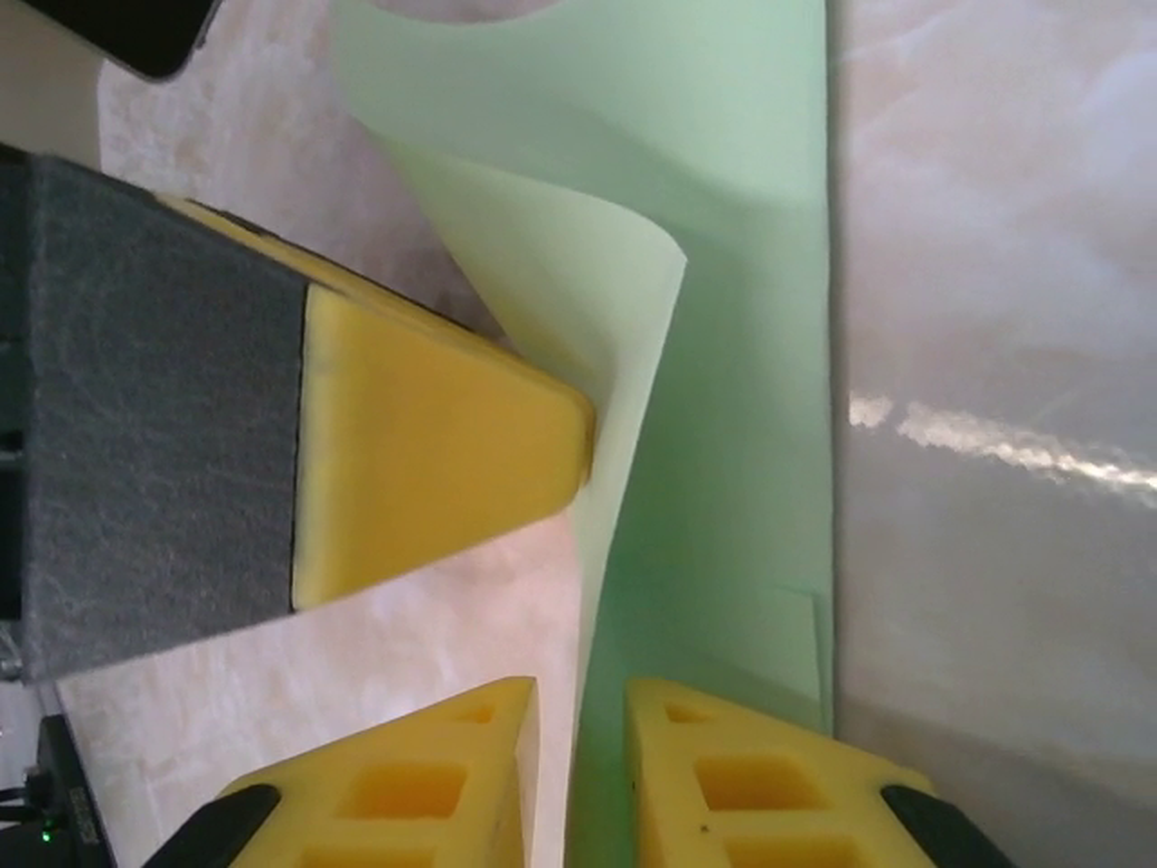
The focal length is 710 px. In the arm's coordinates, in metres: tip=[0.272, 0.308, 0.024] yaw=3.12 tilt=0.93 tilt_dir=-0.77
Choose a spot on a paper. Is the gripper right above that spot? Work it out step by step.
Paper: at (677, 113)
Spot straight below the gripper: (605, 704)
Gap right in the image ≈ 0.010 m
Gap up in the image ≈ 0.083 m
Image right, in the arm's axes = (cos(yaw), sin(yaw)) = (cos(3.12), sin(3.12)) = (-1.000, 0.022)
Image up, in the arm's axes = (-sin(yaw), cos(yaw)) = (-0.022, -1.000)
Move = gap right × image right + gap up × image up = 0.010 × (-1.000, 0.022) + 0.083 × (-0.022, -1.000) = (-0.012, -0.083) m
New position = tip + move = (0.272, 0.308) + (-0.012, -0.083) = (0.260, 0.225) m
Distance to move = √((-0.012)² + (-0.083)²) = 0.084 m
Lined up (within 0.02 m)? 0.084 ≥ 0.02, so no
